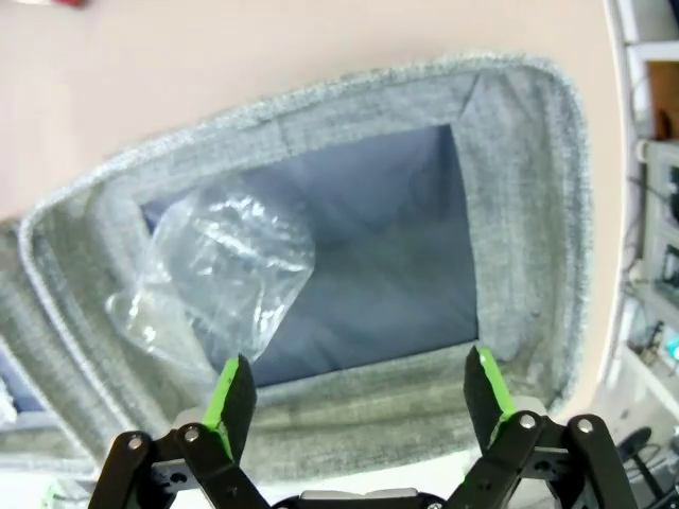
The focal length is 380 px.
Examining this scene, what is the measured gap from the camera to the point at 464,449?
22.2cm

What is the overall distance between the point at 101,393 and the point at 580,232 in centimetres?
28.0

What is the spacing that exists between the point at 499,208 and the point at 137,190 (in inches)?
8.98

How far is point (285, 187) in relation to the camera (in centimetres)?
22.9

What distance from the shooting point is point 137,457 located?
0.274 feet

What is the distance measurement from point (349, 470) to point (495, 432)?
164 mm

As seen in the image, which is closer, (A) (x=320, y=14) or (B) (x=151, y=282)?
(A) (x=320, y=14)

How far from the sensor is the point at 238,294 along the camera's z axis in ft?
0.843

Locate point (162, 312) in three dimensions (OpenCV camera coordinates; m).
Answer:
(-0.126, 0.034, 0.259)

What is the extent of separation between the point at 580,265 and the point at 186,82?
9.68 inches

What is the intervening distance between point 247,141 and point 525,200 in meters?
0.170

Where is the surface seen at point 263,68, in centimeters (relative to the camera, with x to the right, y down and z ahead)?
(-4.4, -11.5, 20.6)

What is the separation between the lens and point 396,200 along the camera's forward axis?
23.5 cm

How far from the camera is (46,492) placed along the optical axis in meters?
0.543

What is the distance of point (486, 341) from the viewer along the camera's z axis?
27.4 centimetres

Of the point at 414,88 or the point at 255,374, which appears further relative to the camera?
the point at 255,374

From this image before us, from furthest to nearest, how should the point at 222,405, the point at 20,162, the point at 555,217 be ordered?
the point at 20,162 → the point at 555,217 → the point at 222,405

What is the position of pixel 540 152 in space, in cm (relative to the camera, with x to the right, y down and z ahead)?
(11.0, -6.2, 18.6)

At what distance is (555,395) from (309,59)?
26.1 centimetres

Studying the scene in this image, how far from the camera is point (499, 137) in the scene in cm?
21.0

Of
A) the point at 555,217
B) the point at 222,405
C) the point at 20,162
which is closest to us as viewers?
the point at 222,405

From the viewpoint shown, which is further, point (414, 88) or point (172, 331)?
point (172, 331)

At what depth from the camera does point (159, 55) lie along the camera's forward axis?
0.647 ft
